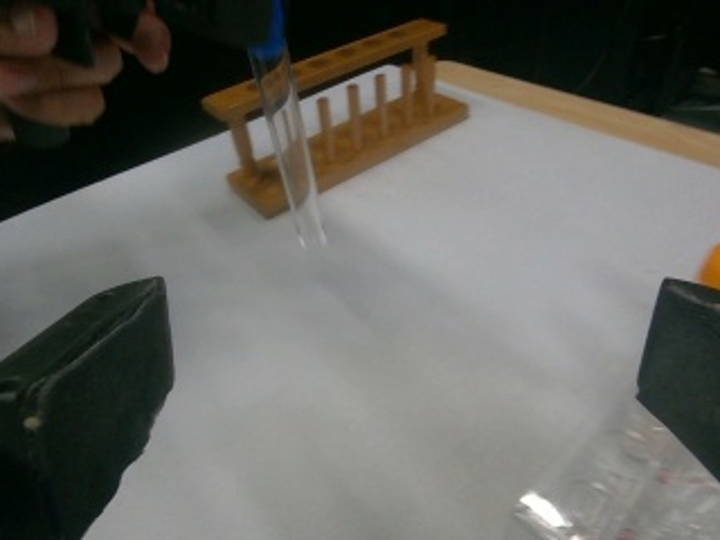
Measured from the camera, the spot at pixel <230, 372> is 28.5 cm away.
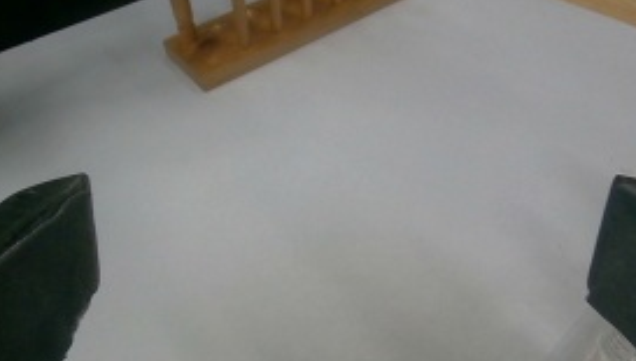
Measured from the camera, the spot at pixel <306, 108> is 35.3 cm away.
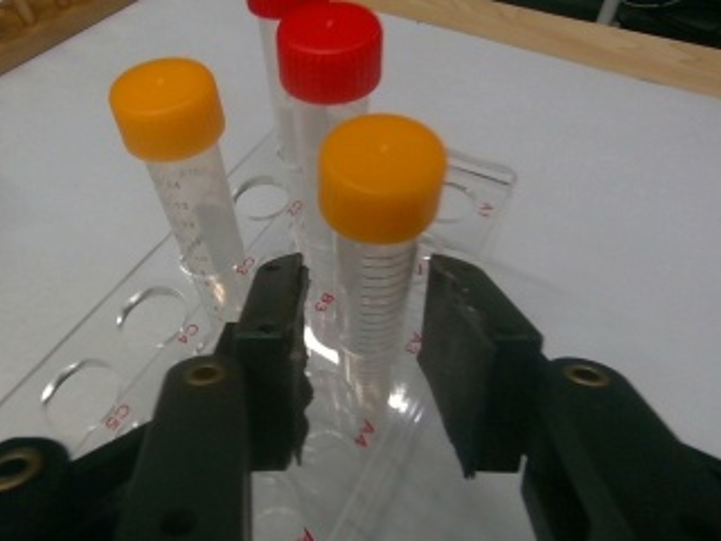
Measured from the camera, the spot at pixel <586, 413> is 6.5 cm away.
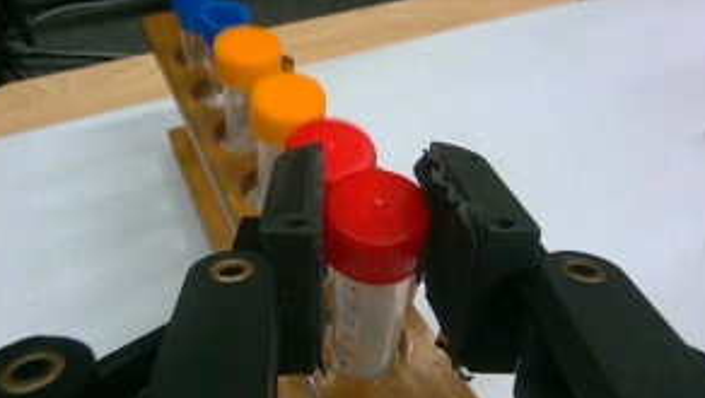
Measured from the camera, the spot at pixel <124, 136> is 31.4 cm away.
